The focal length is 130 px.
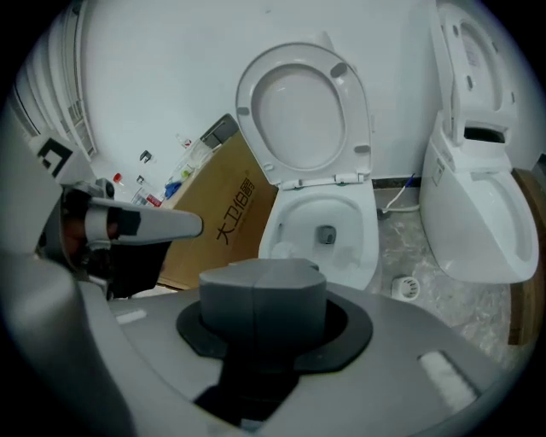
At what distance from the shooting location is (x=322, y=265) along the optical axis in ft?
1.518

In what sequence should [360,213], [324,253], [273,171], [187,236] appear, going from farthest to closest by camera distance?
[324,253], [273,171], [360,213], [187,236]

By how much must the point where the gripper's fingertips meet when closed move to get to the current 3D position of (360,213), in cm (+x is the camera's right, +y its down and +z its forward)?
(25.4, -6.0, 22.7)

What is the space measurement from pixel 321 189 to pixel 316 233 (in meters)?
0.212

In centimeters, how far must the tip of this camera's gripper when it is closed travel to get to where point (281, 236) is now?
37.2

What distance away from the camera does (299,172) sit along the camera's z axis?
422mm

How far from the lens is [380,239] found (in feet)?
1.840

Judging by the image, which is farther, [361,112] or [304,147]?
[304,147]

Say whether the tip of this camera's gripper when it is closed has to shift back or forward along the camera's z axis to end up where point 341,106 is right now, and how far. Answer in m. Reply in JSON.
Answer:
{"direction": "forward", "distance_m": 0.111}

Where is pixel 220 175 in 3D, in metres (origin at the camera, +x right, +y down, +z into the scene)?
(-0.230, -0.171, 0.500)

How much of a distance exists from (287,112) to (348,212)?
37.1cm

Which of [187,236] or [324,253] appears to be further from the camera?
[324,253]

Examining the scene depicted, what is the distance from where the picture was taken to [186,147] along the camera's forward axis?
69.3 cm

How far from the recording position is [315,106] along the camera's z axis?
0.822 ft

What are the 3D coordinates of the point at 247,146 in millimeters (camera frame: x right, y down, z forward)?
(-147, -373, 629)

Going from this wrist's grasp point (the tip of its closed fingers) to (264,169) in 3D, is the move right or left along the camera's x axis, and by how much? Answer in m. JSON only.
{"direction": "left", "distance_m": 0.031}

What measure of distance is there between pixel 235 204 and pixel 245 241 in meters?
0.188

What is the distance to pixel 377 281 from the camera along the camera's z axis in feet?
1.545

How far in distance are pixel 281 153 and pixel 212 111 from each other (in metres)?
0.534

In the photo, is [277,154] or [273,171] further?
[273,171]

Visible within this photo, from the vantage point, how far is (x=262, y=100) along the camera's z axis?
0.896 ft

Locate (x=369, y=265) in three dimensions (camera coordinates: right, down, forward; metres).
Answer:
(0.216, 0.114, 0.244)

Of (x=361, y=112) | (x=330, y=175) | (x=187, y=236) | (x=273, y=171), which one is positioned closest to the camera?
(x=187, y=236)

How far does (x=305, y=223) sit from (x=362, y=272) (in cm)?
31.5

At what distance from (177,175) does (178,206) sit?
332mm

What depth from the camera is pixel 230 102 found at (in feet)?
1.615

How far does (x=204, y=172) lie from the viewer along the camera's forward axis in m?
0.437
